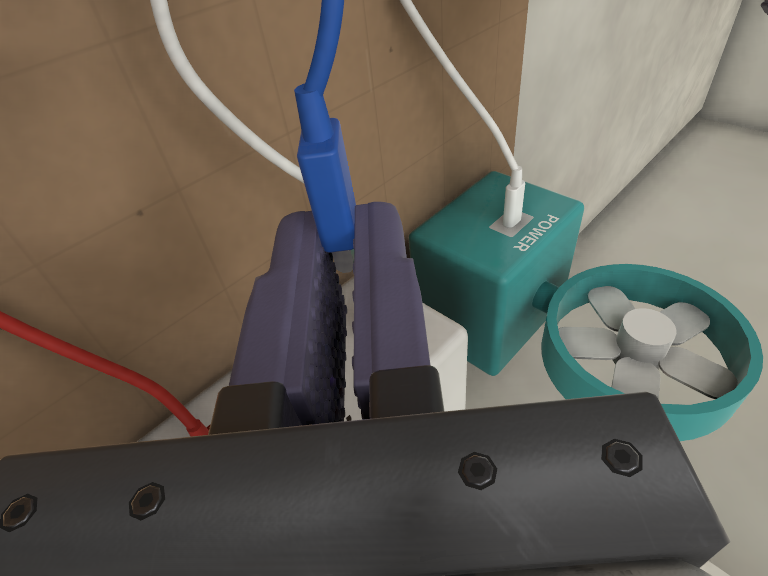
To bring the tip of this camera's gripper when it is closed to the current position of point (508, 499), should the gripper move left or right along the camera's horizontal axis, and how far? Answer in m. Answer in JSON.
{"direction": "right", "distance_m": 0.024}

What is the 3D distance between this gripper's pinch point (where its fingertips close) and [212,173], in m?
0.081

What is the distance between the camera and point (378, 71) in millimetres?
217

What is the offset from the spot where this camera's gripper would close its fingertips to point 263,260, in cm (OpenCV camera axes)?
(-4.5, -0.5, 8.5)

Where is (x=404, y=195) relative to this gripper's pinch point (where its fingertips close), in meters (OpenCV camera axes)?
(0.021, -0.045, 0.141)

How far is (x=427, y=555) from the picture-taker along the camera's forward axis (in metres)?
0.055

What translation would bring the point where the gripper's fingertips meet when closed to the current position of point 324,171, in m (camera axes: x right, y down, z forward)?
(-0.003, -0.017, -0.032)

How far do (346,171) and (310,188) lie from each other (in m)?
0.011

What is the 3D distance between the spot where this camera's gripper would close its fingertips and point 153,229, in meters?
0.085

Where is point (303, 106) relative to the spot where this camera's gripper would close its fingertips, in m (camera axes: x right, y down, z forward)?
(-0.007, -0.029, -0.036)

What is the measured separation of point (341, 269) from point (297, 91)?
0.044 meters

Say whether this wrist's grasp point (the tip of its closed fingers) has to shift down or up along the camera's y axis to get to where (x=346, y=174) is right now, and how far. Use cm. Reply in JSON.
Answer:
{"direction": "up", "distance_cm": 1.8}

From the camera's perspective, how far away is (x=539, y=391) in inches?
16.80

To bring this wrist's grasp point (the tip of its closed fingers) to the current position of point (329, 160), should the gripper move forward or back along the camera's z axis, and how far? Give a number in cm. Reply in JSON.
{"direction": "back", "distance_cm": 3.4}

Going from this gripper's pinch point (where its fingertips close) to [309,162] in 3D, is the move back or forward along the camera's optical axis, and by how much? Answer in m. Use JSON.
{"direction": "back", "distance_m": 0.034}

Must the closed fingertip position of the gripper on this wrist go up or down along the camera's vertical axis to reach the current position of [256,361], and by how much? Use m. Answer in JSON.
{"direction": "down", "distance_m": 0.020}

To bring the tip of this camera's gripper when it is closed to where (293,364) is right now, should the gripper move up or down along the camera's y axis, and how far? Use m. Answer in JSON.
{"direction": "down", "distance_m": 0.020}

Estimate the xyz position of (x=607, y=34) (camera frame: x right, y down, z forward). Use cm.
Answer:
(17.5, -19.8, 37.7)

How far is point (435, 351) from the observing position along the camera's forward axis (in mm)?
223

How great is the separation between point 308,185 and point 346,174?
0.011 metres
